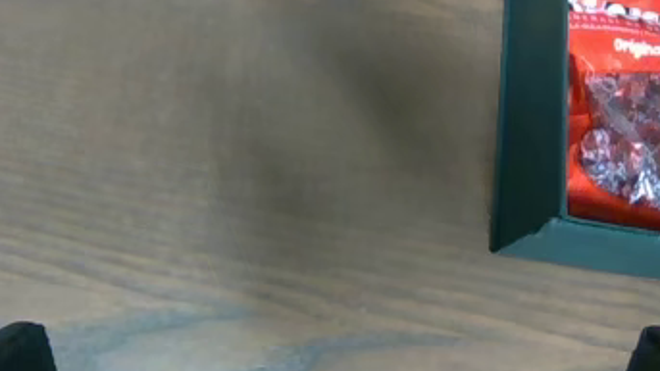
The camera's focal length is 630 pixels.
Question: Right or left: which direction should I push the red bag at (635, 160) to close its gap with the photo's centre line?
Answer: left

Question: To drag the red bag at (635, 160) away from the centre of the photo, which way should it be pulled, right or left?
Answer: right

